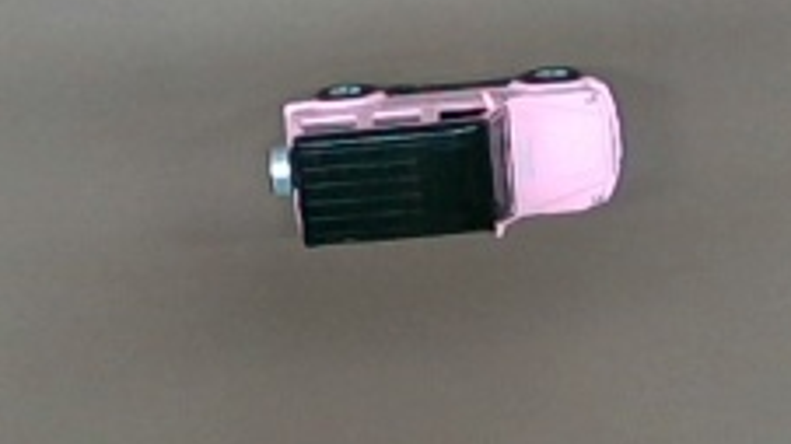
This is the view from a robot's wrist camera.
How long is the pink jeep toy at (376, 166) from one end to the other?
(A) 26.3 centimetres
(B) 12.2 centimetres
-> B
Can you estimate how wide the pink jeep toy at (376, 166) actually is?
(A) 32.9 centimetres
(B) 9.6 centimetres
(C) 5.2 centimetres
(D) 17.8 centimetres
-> C
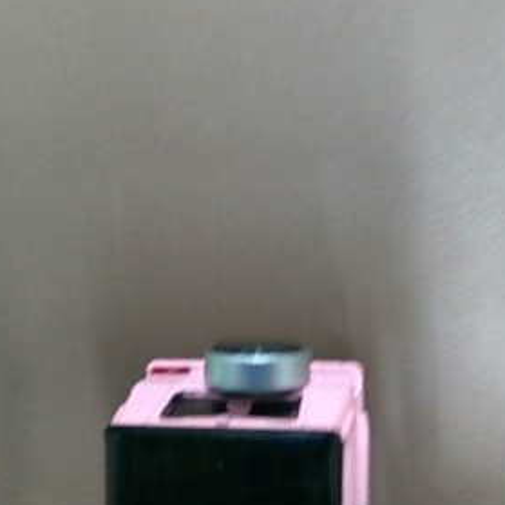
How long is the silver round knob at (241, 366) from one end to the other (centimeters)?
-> 1.8 centimetres
